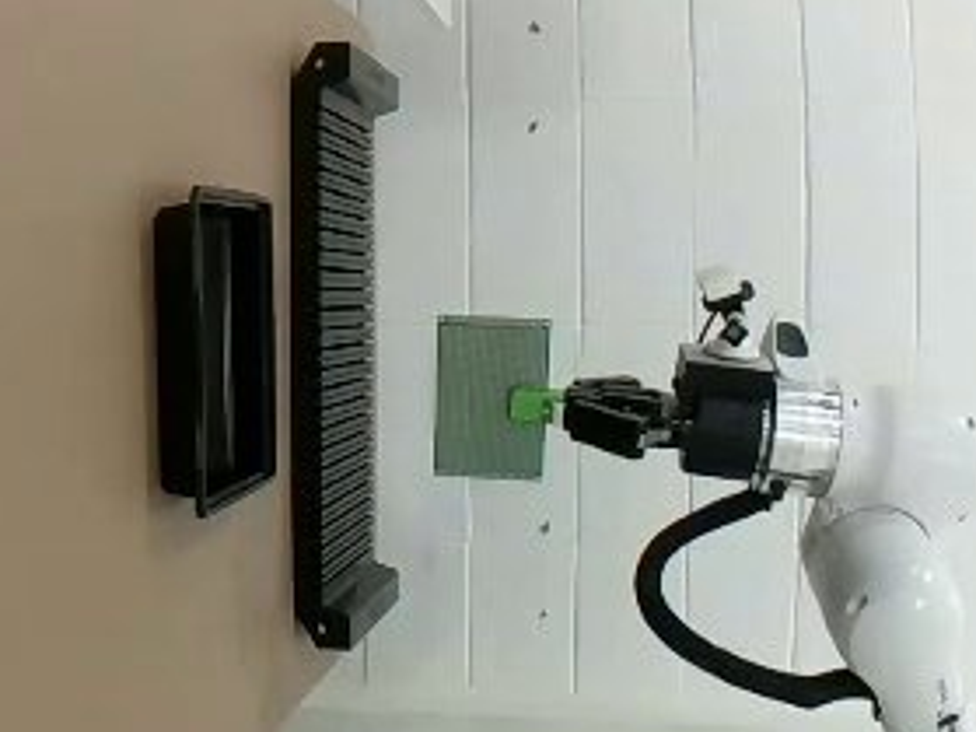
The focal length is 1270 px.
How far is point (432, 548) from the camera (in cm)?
216.8
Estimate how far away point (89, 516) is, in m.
0.638
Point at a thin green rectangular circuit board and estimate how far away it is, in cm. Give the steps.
Position in the image: (494, 401)
Endpoints: (488, 476), (494, 315)
Span in pixels = sqrt((494 - 488)^2 + (476 - 315)^2) = 161 px
Physical span ≈ 11.5 cm
Depth = focal length * physical span / span in pixels = 1270 * 11.5 / 161 = 90.7 cm
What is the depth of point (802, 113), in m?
1.890
